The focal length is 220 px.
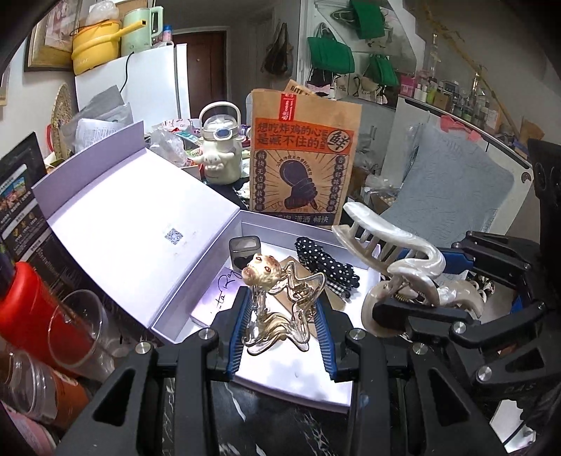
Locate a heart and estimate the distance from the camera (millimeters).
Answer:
(244, 251), 288 millimeters

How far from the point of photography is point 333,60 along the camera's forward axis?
1297 mm

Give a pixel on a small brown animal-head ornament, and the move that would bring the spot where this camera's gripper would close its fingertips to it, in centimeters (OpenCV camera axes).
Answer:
(263, 271), offset (-0.8, -1.8, -2.7)

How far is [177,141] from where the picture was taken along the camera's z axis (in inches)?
15.38

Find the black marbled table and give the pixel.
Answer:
(281, 421)

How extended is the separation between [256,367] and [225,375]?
175 mm

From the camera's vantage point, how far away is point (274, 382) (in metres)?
0.20

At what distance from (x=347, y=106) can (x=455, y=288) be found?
24.4 centimetres

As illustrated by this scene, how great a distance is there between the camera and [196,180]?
0.32 m

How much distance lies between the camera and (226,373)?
6.4cm

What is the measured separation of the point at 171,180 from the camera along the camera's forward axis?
29.8cm

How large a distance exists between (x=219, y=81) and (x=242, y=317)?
13.199 feet

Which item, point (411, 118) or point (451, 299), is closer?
point (451, 299)

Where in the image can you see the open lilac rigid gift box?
(298, 389)

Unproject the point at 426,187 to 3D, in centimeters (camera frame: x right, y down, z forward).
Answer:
(56.4, -19.0, 67.1)

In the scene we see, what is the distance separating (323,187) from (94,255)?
0.33 meters

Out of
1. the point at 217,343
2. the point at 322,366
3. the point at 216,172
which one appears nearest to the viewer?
the point at 217,343

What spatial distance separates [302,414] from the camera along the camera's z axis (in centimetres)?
17.2

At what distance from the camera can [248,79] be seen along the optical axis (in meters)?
2.38

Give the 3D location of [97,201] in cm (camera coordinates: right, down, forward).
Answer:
(-25.4, -5.1, 21.7)

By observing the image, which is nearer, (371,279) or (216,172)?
(371,279)
